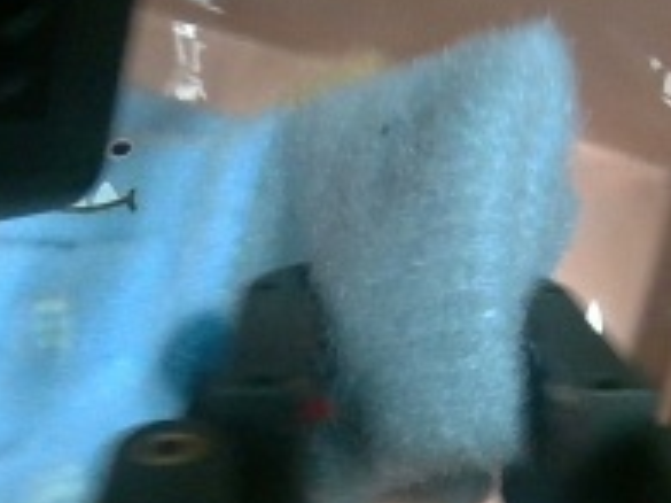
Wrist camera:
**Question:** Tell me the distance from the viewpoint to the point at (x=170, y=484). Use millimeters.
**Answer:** Roughly 63 mm

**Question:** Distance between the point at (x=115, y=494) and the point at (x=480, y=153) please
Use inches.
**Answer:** Roughly 2.2 in

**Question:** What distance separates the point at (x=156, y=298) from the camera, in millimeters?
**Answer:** Roughly 113 mm

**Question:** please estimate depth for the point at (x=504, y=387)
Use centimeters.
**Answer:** Roughly 8.3 cm

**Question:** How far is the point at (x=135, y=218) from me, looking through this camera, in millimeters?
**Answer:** Roughly 115 mm

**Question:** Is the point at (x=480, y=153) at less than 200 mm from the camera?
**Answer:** Yes

